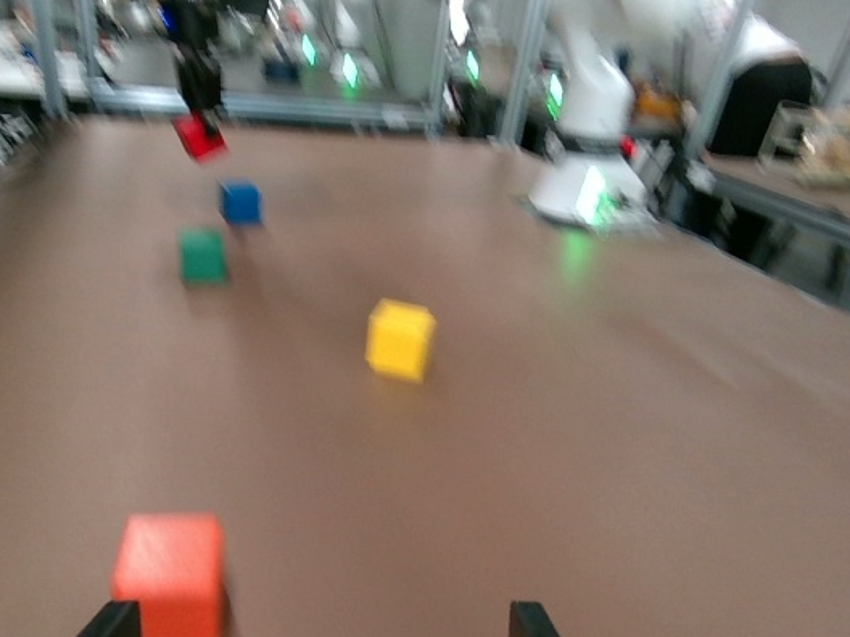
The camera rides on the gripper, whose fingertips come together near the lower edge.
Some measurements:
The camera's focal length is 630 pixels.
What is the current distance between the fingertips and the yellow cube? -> approximately 17 inches
